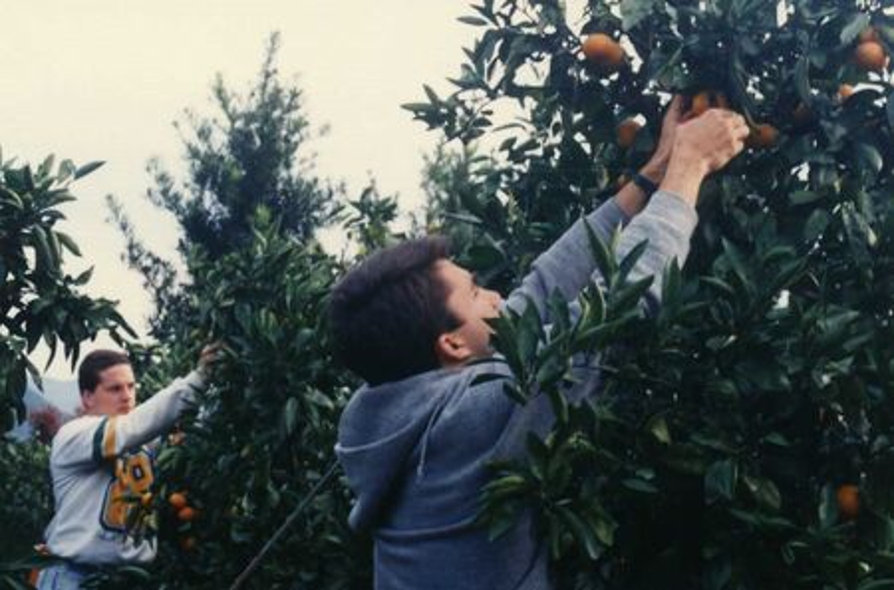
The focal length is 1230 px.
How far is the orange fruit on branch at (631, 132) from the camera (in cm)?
232.4
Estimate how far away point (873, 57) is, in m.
2.19
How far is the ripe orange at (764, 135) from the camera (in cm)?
218.0
